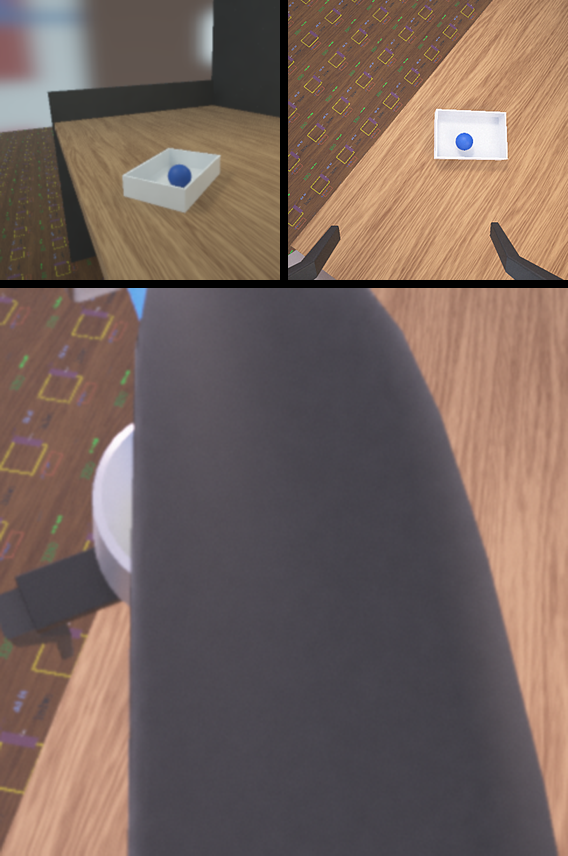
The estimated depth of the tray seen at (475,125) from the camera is 19.4 in.
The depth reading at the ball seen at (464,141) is 17.3 in.
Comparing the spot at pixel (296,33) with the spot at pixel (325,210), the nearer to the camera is the spot at pixel (325,210).
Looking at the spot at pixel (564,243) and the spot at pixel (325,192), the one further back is the spot at pixel (325,192).
